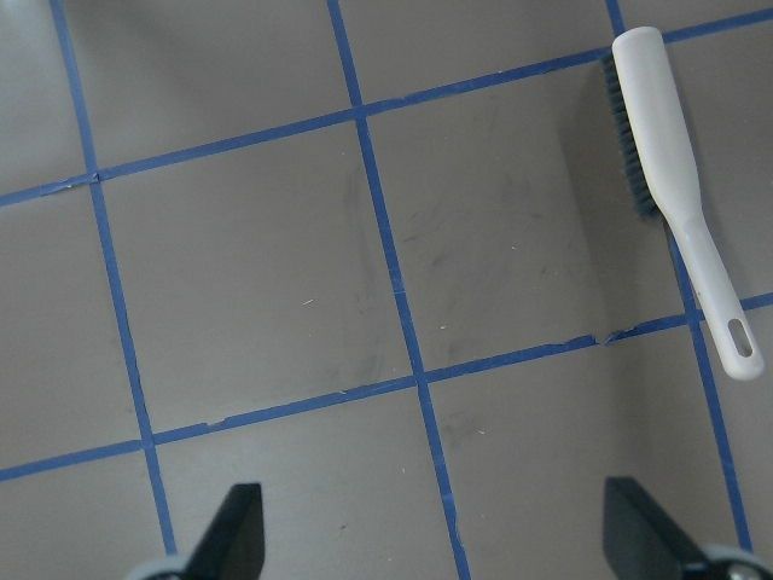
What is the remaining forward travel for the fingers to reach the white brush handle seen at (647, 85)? 290 millimeters
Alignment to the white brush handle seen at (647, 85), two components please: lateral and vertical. 183 millimeters right / 187 millimeters up
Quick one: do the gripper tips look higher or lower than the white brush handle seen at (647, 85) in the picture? lower
